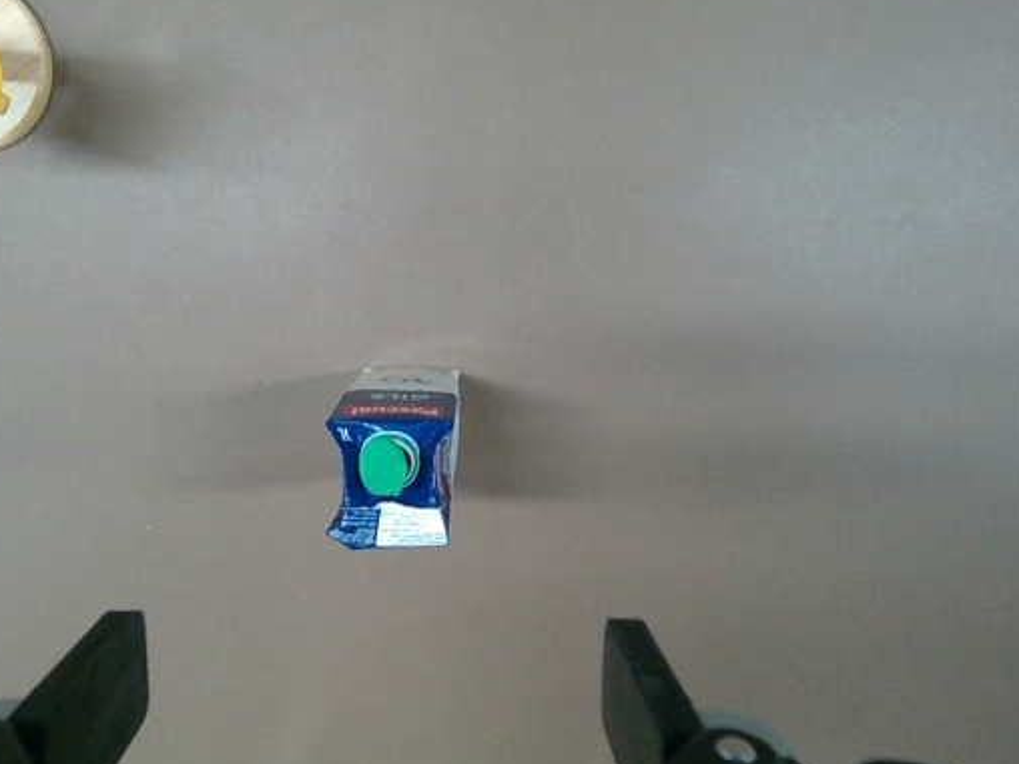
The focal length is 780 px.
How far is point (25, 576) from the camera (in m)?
0.658
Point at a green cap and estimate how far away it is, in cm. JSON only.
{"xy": [390, 454], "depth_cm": 41.7}
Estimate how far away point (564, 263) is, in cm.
60.0
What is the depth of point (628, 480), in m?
0.624
